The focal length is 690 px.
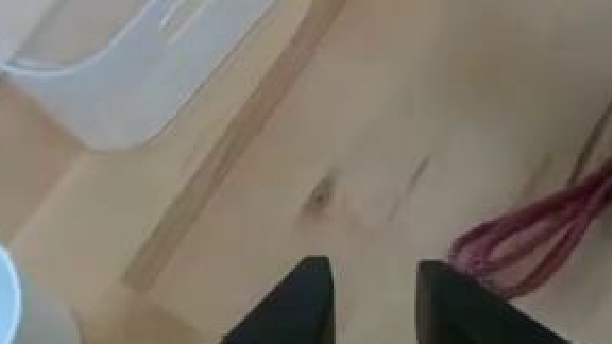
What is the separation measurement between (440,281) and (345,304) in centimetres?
15.9

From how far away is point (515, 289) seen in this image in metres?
0.252

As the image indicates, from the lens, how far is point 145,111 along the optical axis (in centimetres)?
25.9

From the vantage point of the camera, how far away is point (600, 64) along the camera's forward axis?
0.284 meters

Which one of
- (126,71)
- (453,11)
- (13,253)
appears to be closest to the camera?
(126,71)

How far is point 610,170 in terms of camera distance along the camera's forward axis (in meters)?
0.266

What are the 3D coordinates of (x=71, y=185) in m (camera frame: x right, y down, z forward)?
(-0.090, 0.005, 0.267)

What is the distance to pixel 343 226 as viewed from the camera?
10.28 inches

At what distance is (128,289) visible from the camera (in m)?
0.253

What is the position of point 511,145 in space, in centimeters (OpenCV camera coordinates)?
(8.1, -1.1, 27.2)

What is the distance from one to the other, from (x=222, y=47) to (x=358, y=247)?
9.6 cm

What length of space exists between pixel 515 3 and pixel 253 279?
162 mm

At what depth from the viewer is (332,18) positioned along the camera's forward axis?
292mm

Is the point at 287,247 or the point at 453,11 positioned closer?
the point at 287,247

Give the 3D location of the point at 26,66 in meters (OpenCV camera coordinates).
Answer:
(-0.115, -0.043, 0.284)

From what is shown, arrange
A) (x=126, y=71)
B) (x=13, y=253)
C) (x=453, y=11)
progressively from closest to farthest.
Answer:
(x=126, y=71), (x=13, y=253), (x=453, y=11)

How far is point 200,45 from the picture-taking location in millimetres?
260

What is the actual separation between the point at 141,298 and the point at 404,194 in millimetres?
106

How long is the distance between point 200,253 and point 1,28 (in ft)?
0.431

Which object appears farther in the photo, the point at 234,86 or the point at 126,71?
the point at 234,86

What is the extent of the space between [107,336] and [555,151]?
18.4cm

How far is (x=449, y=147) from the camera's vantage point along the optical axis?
27.1 cm
